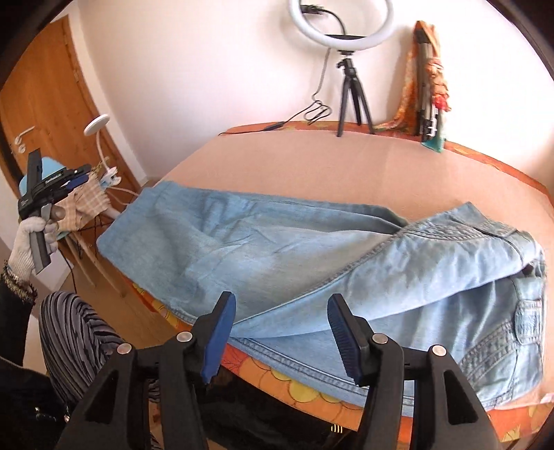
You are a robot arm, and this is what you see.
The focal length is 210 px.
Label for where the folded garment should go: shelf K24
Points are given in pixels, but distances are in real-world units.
The point at [222, 220] is how far from the point at [353, 350]? Round it. Answer: 27 cm.
What's the camera depth reading for the peach bed cover at [311, 162]? Round it. Answer: 39 cm.
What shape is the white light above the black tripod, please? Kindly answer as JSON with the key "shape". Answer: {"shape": "ring"}
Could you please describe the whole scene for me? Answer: A piece of blue denim clothing is spread across a wide peach-coloured surface with a patterned orange border. A white light and a black tripod stand at the back, and a wooden door is on the left. Two black gripper fingers reach in from the bottom, and a gloved hand holds a black device at the left edge.
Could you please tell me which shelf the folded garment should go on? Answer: The folded garment should go on shelf K24.
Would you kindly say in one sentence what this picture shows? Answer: The picture shows blue denim clothing laid out on a peach-coloured surface, with black gripper fingers in the foreground.
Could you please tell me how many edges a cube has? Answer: A cube has 12 edges.
